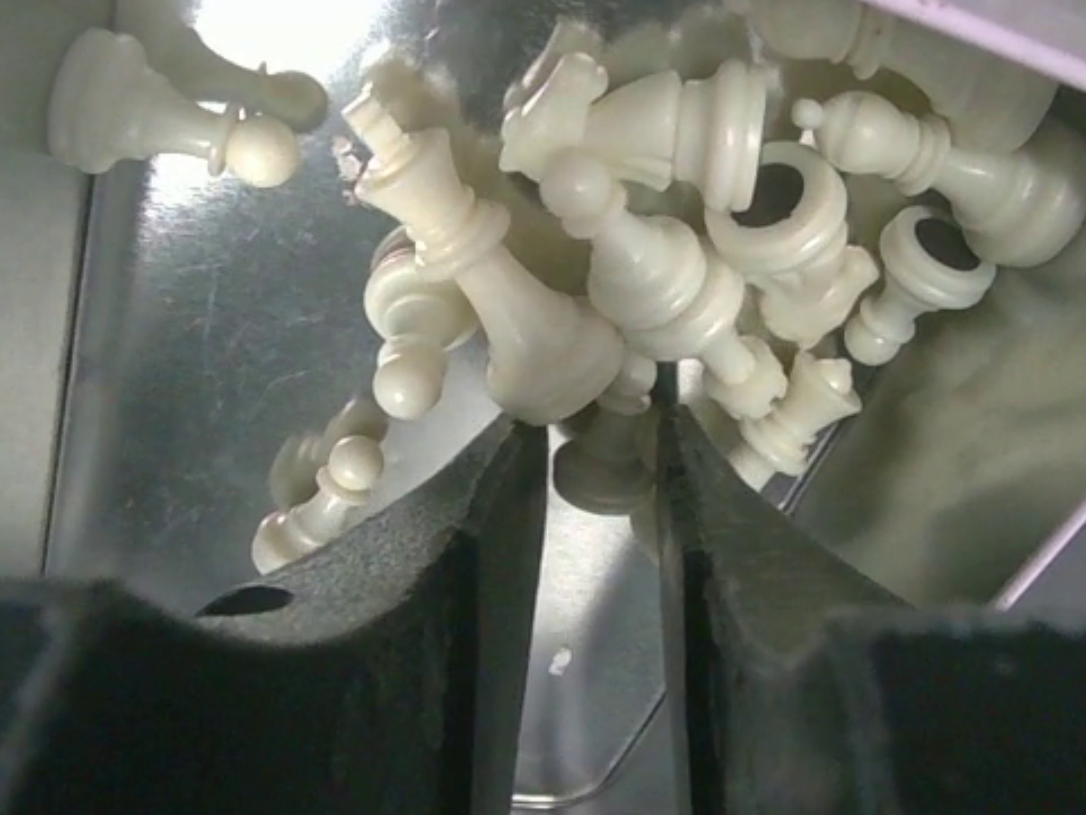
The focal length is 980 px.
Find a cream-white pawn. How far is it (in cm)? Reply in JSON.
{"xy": [938, 274], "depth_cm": 12.7}
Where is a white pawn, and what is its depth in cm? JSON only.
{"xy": [1017, 193], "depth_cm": 11.9}
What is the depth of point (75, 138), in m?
0.102
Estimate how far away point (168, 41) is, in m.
0.111
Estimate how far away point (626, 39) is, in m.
0.117
